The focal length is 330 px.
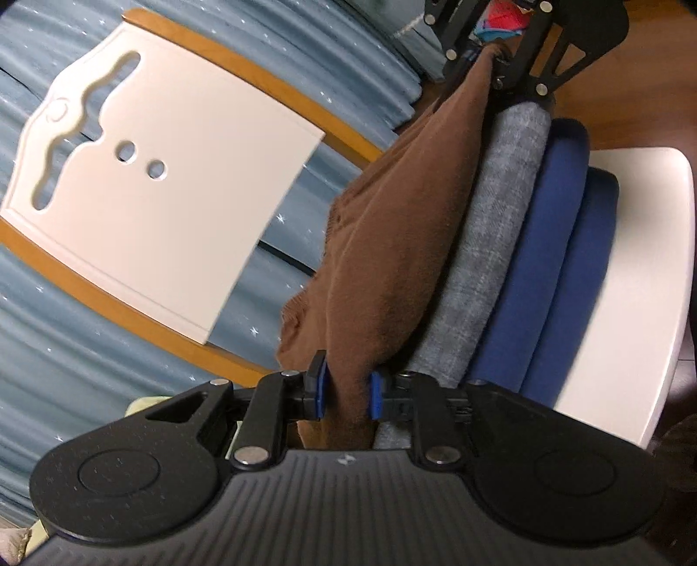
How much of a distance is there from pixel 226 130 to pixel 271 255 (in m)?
0.73

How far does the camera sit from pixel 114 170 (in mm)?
264

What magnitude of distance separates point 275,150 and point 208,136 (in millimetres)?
79

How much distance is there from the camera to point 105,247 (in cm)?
27.1

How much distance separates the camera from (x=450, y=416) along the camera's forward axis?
75 millimetres

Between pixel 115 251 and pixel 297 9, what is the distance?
5.164ft

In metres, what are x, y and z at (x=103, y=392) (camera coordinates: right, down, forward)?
(-0.734, 0.321, 0.732)

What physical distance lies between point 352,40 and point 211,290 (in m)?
1.58

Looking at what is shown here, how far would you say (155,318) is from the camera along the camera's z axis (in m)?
0.30

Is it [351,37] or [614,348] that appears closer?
[614,348]

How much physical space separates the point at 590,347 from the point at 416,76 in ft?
6.07

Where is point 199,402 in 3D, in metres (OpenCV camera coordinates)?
(-0.043, 0.034, 0.082)

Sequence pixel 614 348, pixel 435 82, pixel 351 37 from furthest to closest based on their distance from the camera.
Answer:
1. pixel 435 82
2. pixel 351 37
3. pixel 614 348

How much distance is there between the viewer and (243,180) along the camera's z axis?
1.076 feet

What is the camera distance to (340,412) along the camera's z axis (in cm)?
12.3

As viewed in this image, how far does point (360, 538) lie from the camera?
0.127 feet

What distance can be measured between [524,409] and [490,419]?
0.01 m

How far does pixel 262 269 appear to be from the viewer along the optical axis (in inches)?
39.76

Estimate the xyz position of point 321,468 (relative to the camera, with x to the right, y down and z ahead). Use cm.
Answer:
(-0.5, 3.6, 5.7)

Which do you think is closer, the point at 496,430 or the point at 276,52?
the point at 496,430

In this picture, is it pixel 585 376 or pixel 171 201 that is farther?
pixel 171 201

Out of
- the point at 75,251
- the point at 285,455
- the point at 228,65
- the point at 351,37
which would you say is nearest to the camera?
the point at 285,455

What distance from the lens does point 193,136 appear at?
29.6 cm
